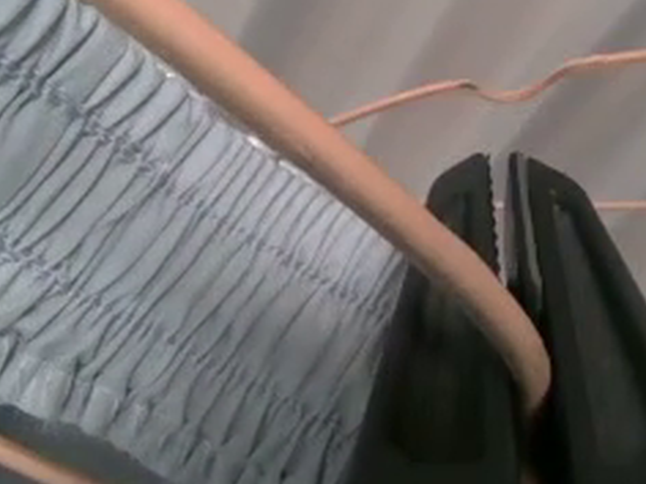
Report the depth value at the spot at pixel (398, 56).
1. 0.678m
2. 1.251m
2.
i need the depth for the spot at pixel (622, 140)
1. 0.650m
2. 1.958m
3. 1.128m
3.
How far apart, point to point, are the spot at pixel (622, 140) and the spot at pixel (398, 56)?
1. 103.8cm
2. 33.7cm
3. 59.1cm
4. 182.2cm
2.
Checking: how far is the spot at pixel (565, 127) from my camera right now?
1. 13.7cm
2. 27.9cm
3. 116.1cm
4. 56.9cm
3.
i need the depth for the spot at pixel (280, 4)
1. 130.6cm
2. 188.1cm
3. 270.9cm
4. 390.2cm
1.
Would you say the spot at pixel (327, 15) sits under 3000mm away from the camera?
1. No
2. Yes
2.
